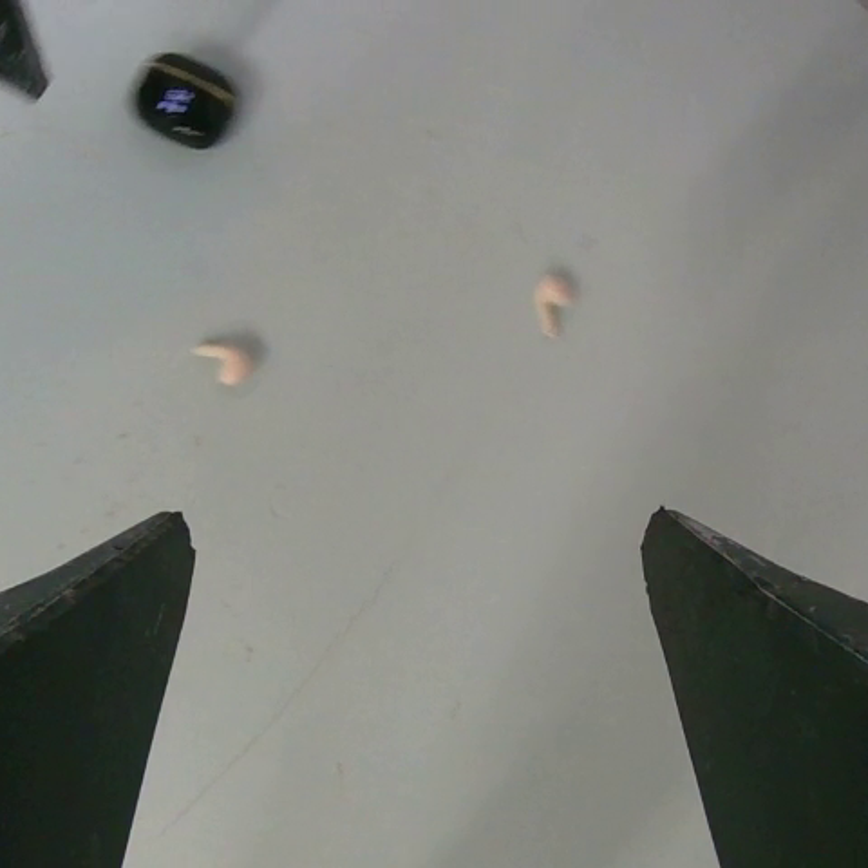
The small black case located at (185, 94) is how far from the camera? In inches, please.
15.9 in.
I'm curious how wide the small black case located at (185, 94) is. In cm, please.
5.0 cm.
